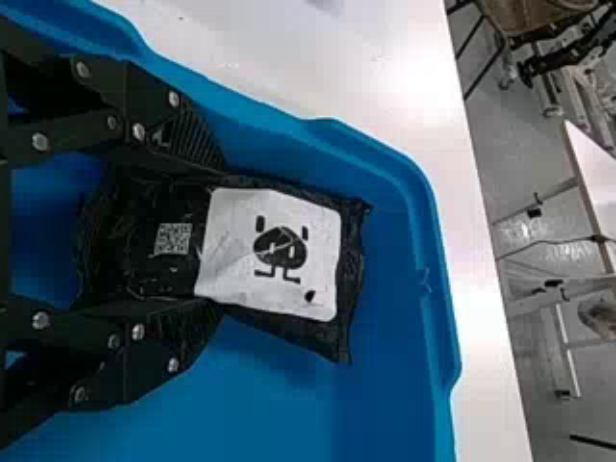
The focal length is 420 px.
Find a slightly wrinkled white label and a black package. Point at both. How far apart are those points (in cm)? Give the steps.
Slightly wrinkled white label: pixel (270, 253), depth ≈ 17.5 cm
Black package: pixel (241, 241), depth ≈ 17.1 cm
Gap across the image ≈ 1.2 cm
Depth gap = 17.5 − 17.1 = 0.4 cm
Straight-line distance = √(gap across the image² + depth gap²) = √(1.2² + 0.4²) = 1.3 cm
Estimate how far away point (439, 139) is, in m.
0.429
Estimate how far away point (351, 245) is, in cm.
21.3
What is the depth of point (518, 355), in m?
1.787
